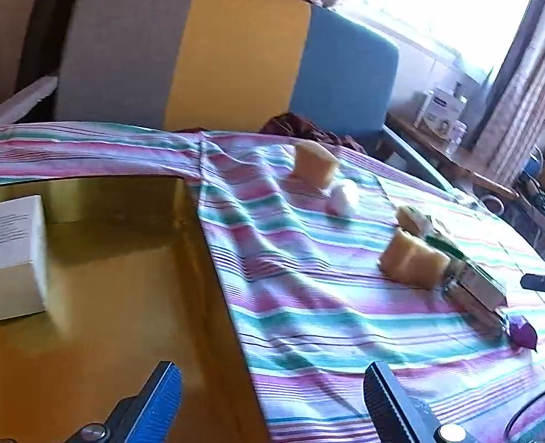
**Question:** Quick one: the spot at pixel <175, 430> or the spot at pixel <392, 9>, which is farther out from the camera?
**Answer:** The spot at pixel <392, 9>.

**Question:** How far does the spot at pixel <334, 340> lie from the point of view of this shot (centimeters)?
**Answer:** About 26.6 cm.

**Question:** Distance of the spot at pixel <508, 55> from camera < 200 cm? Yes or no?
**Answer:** Yes.

